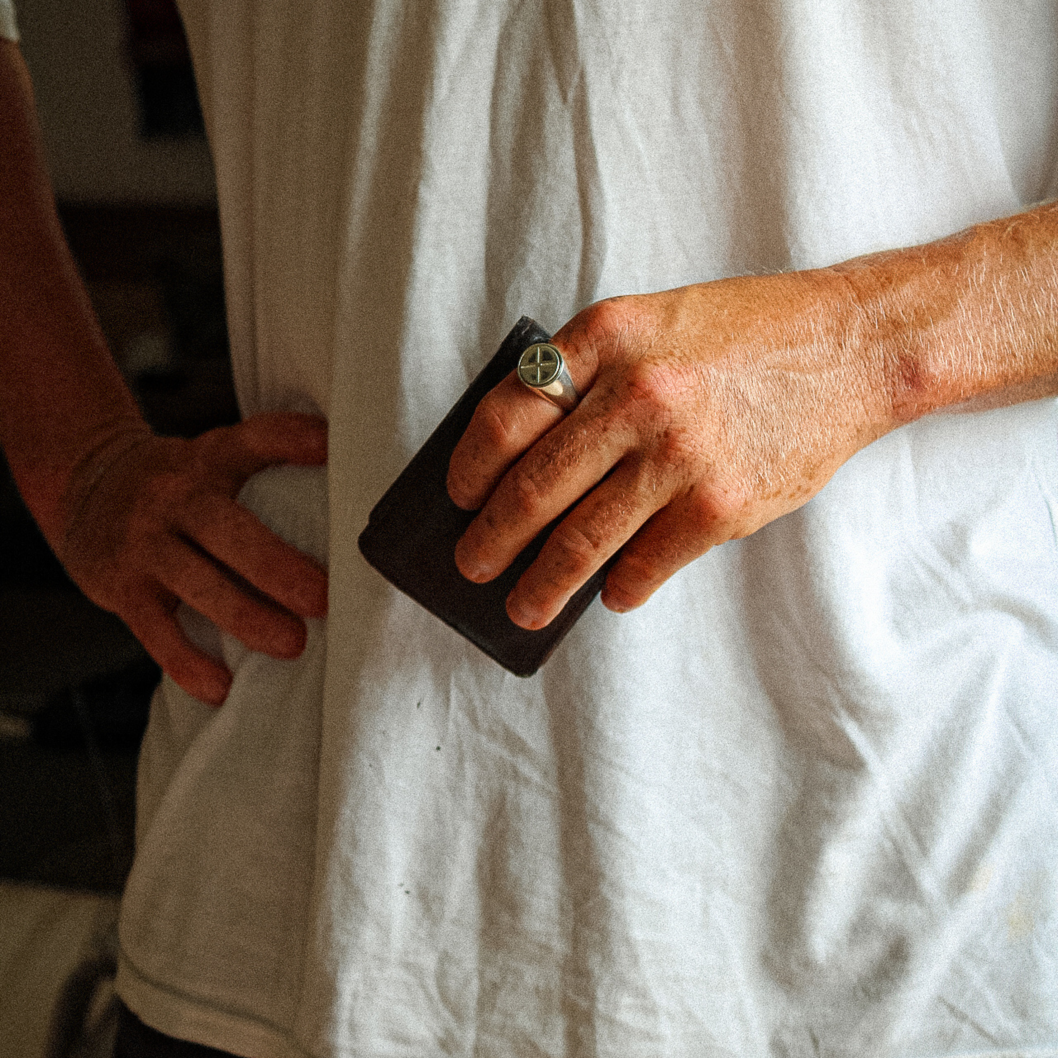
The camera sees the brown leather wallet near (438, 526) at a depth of 48.8 centimetres.
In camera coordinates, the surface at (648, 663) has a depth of 51.3 centimetres.
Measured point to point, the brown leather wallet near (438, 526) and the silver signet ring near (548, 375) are 7.6 centimetres apart.
